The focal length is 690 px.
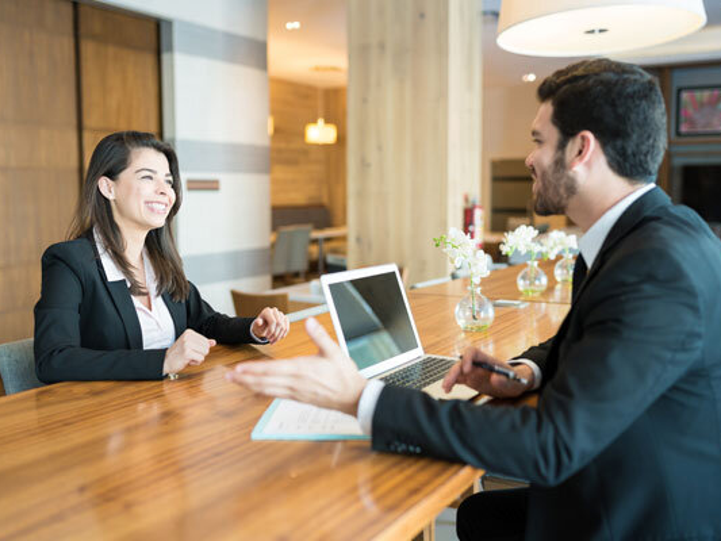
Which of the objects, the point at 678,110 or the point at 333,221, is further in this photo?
the point at 333,221

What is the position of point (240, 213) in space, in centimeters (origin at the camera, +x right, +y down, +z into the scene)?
(-102, -49, 584)

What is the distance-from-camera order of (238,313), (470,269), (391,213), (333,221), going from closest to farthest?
(470,269), (238,313), (391,213), (333,221)

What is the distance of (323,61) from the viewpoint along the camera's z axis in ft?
31.1

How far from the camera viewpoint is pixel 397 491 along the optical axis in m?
1.02

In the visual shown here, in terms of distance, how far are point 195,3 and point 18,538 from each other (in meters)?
5.07

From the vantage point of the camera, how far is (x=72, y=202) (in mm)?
4682

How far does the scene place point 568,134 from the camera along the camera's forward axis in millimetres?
1220

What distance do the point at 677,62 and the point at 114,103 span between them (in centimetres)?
685

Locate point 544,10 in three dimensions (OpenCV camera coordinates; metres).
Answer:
(0.60, -0.85, 2.25)

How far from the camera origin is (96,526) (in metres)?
0.91

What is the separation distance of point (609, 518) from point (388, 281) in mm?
901

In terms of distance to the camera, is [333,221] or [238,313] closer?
[238,313]

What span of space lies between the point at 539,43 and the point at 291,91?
8.81 metres

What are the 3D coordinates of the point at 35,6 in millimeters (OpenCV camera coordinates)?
(-2030, -1654, 4331)

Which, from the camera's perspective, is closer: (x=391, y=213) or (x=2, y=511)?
(x=2, y=511)

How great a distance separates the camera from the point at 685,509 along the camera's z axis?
1.07m

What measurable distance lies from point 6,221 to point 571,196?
398 centimetres

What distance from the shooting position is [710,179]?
341 inches

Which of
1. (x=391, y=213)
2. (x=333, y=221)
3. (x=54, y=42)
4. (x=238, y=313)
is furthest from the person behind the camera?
(x=333, y=221)

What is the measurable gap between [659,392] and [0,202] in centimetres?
423

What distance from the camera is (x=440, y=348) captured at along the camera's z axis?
6.63ft

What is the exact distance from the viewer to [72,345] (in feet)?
5.66
